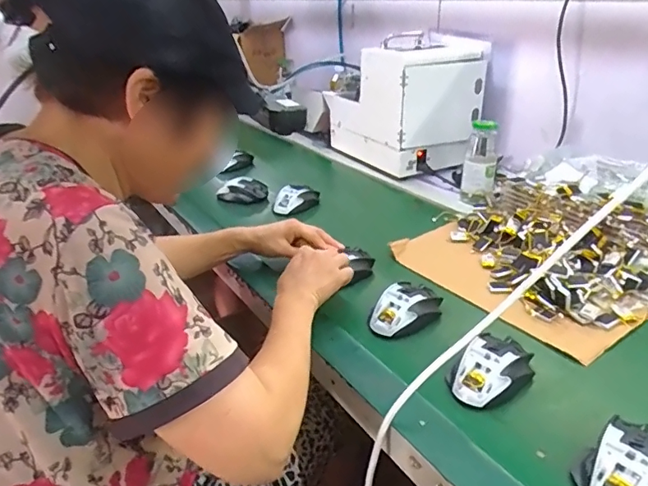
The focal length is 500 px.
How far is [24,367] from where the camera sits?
0.430 metres

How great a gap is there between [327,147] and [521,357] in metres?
0.901

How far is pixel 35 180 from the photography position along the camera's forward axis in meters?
0.442

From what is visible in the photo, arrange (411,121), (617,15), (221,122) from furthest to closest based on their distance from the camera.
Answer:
(411,121) > (617,15) > (221,122)

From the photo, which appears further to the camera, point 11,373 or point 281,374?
point 281,374

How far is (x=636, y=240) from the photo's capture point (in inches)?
28.09

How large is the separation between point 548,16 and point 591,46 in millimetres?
133

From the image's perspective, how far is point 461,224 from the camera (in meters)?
0.900

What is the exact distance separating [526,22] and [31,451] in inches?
44.19

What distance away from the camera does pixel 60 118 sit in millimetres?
484

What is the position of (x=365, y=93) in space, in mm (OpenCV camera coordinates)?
(95, -338, 1137)

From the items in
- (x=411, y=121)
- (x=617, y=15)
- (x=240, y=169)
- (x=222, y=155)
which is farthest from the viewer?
(x=240, y=169)

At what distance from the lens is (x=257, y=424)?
46.4cm

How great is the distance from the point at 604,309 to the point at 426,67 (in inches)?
23.10

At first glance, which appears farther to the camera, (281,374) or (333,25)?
(333,25)

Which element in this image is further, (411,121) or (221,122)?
(411,121)

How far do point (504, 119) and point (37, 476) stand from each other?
109.5 cm

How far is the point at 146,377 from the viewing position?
1.375ft

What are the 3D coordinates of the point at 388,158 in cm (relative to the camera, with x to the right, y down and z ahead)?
(14.3, -18.9, 111.4)

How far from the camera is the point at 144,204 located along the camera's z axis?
1.142m

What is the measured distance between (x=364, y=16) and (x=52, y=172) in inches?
45.31

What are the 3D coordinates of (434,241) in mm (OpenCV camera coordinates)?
(195, -2, 880)

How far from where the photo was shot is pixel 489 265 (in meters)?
0.793
